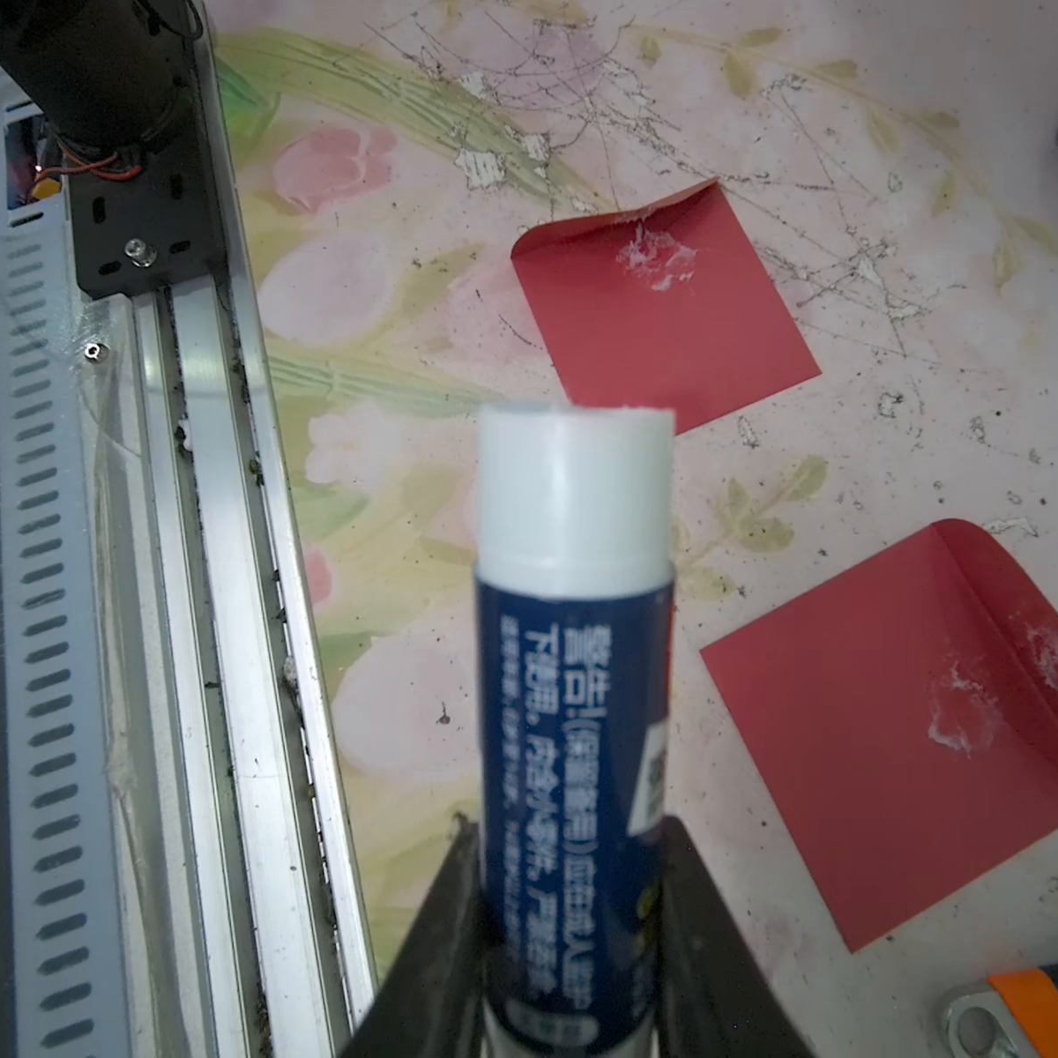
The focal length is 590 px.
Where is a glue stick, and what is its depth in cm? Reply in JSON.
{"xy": [577, 468], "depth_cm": 5.9}
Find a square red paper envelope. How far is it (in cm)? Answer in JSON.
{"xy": [906, 685], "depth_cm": 23.1}
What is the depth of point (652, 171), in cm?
29.9
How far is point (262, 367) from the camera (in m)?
0.28
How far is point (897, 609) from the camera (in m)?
0.24
